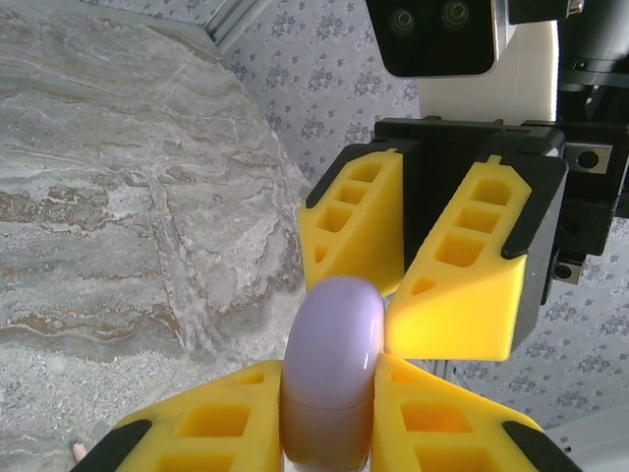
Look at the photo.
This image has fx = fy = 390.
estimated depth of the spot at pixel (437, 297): 9.0 cm
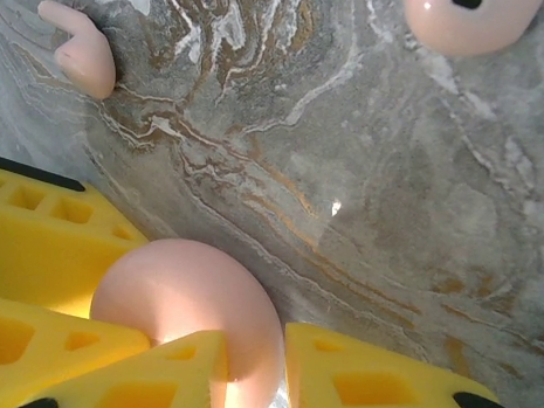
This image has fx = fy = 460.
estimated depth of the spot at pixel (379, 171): 8.2 cm
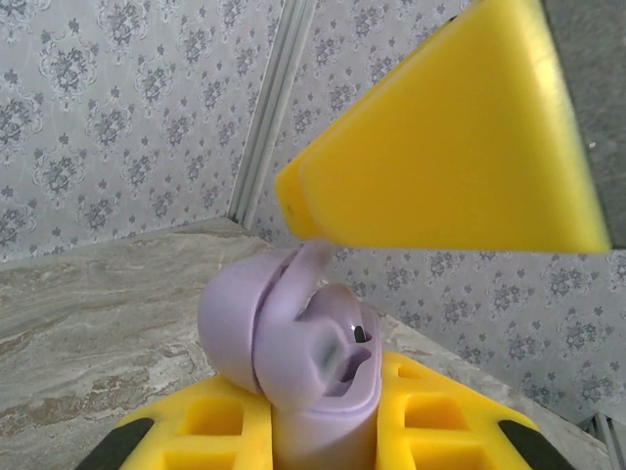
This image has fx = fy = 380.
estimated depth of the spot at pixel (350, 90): 67.6 cm
